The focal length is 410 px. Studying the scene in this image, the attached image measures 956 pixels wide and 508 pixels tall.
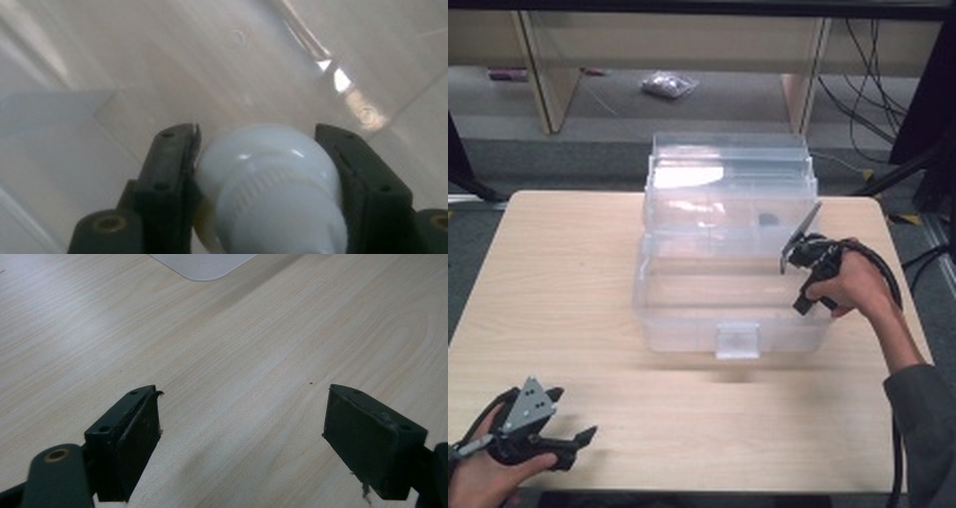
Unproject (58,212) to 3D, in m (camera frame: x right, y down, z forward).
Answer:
(-0.076, 0.039, 0.185)

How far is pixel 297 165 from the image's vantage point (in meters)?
0.080

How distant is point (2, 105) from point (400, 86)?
0.177m

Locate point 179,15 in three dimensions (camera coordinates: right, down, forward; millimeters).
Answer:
(-19, -48, 175)

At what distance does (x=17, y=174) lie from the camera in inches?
7.17

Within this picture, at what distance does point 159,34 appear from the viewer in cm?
17.6

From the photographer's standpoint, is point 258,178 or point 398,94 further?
point 398,94

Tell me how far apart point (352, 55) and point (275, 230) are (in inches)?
5.15

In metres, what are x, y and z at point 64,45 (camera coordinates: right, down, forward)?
(-0.069, -0.035, 0.175)

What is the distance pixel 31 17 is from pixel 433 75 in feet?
0.586

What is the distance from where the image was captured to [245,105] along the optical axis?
0.181 meters

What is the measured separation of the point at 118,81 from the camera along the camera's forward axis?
0.583 ft

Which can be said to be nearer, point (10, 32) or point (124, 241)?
point (124, 241)

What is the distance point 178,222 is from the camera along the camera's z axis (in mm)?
75

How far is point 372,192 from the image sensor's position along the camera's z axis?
7.4cm

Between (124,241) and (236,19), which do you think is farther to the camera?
(236,19)

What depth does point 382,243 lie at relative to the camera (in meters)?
0.075

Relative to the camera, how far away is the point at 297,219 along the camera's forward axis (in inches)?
2.68

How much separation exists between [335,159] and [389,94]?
104mm

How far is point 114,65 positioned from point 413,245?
0.142m
